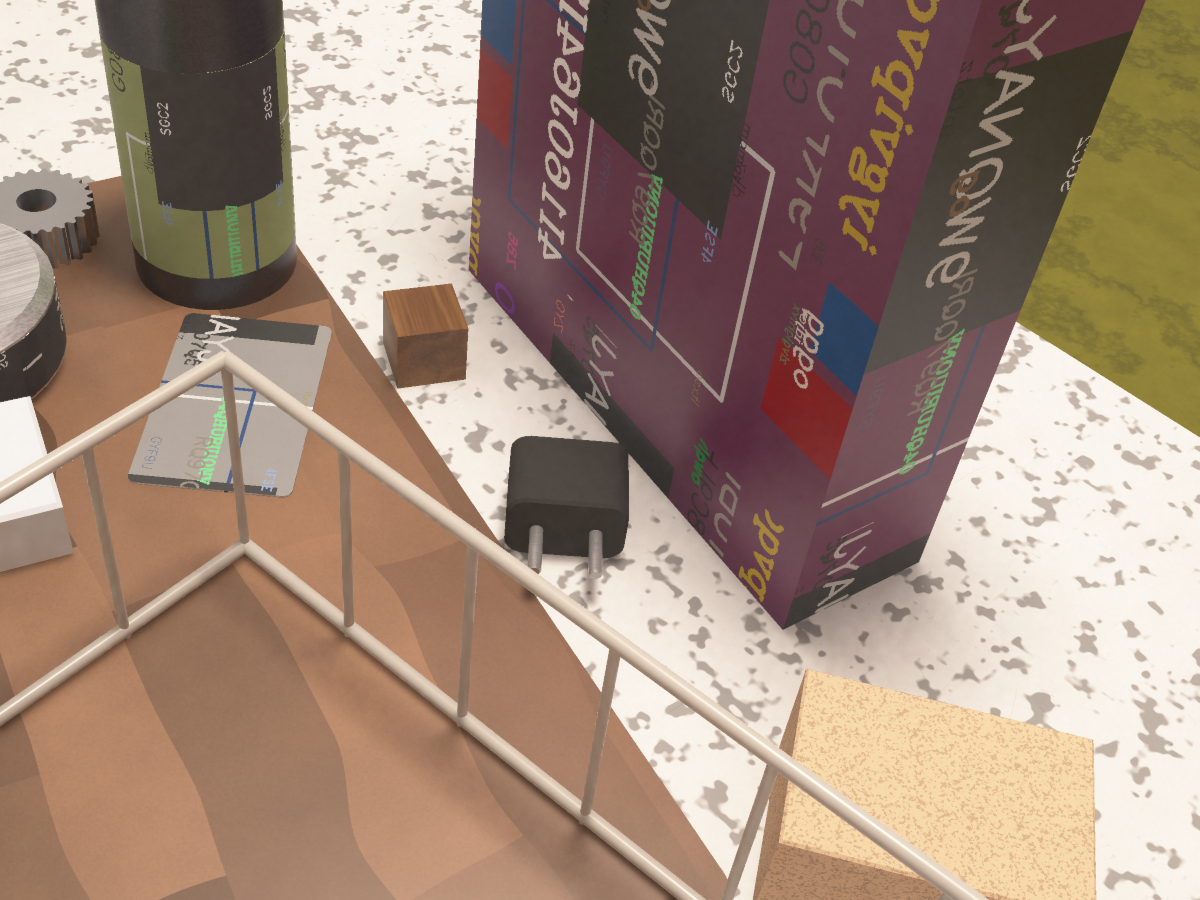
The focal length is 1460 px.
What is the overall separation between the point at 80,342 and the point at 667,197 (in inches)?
8.94

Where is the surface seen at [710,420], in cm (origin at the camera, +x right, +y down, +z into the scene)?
(3.5, -0.9, 45.8)

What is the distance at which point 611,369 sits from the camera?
1.647 ft

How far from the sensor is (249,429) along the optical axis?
0.50 meters

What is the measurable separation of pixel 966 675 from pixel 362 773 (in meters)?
0.19

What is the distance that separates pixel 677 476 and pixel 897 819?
15.3cm

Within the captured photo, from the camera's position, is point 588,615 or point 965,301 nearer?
point 588,615

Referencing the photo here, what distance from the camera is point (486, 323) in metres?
0.55

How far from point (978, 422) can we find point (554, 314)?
163 mm

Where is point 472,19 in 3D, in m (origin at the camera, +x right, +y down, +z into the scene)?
(-0.062, -0.209, 0.709)

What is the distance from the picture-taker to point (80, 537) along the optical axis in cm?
46.2

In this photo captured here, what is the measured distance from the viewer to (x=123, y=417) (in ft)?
1.26

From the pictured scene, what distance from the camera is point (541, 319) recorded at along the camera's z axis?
0.53m

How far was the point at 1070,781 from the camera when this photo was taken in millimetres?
384

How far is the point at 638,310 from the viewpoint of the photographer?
0.47 metres

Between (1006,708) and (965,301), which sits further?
(1006,708)

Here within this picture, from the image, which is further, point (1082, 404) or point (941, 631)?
point (1082, 404)
